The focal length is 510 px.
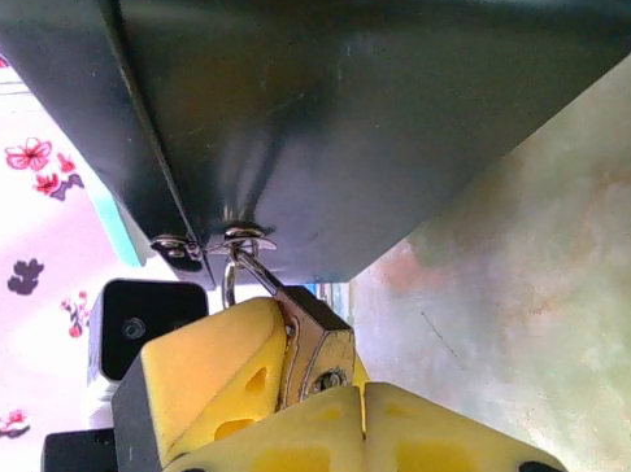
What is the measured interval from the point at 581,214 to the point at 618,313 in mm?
24

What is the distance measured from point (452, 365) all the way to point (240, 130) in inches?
6.26

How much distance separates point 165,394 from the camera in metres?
0.119

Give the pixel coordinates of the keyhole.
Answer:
(329, 379)

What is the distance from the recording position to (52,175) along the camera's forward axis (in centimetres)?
84.6

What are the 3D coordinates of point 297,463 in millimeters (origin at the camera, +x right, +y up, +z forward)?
(-2, -33, 74)

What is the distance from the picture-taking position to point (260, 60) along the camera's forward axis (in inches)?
2.64

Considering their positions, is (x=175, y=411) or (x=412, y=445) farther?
(x=175, y=411)

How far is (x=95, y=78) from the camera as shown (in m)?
0.069

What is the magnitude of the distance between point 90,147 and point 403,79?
0.179 ft

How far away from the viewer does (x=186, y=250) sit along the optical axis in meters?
0.166

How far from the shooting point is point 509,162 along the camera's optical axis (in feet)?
0.477

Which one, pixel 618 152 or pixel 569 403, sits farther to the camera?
pixel 569 403

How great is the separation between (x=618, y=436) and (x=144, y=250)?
1.374ft

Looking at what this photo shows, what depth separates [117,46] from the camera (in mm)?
62

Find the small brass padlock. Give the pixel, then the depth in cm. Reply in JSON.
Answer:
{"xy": [320, 340], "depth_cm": 11.0}

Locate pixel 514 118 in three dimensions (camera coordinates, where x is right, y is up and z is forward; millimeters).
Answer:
(37, 22, 90)

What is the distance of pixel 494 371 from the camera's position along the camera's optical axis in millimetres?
173

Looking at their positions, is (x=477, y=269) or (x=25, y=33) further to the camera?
(x=477, y=269)
